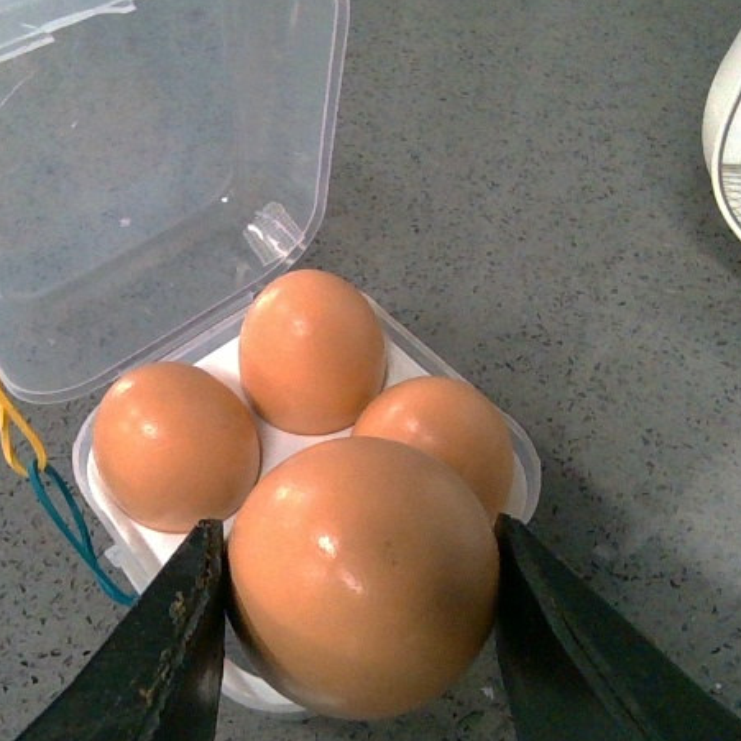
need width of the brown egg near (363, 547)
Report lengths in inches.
about 1.4 inches

